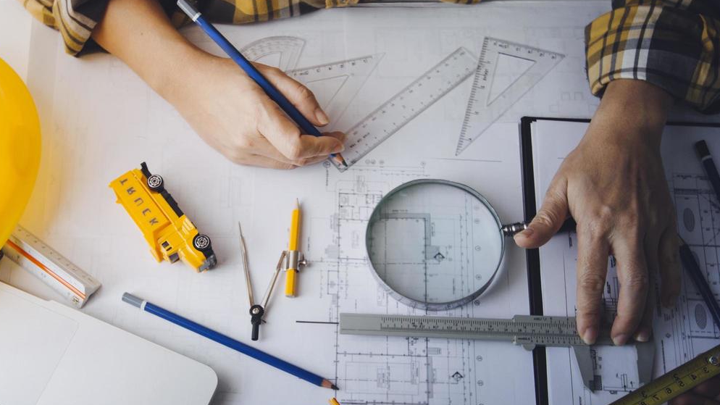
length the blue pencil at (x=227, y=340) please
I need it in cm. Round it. approximately 17 centimetres
